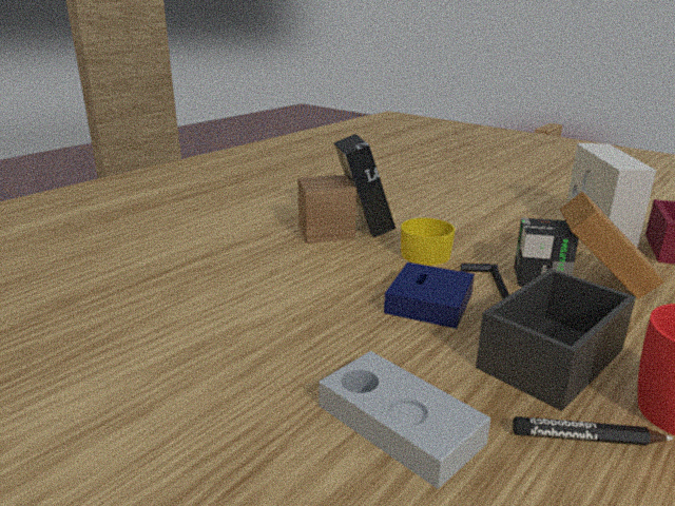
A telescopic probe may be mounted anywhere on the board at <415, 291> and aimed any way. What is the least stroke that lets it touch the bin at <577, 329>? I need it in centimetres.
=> 3.7 centimeters
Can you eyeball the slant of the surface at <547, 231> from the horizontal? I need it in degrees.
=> 2 deg
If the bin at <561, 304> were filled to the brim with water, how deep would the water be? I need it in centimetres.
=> 4.0 centimeters
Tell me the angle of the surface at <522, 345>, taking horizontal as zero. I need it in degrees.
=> 90 deg
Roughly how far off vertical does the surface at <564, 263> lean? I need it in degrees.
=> 0 deg
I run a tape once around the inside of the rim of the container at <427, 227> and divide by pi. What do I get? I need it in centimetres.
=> 4.9 centimeters
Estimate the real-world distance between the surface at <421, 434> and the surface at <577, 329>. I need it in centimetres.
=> 18.6 centimeters
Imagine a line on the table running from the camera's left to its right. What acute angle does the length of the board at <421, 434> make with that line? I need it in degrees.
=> 46 deg
